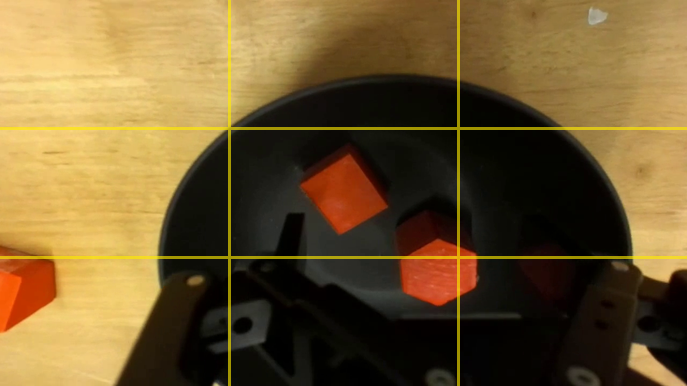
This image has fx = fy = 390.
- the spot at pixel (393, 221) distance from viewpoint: 20 cm
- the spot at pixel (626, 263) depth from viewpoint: 12 cm
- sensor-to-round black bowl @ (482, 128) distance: 15 cm
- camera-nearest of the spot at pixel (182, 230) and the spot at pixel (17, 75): the spot at pixel (182, 230)
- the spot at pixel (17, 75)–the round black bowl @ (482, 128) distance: 21 cm
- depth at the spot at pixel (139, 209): 21 cm
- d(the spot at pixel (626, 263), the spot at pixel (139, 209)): 22 cm
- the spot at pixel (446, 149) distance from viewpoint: 18 cm
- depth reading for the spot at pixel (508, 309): 19 cm
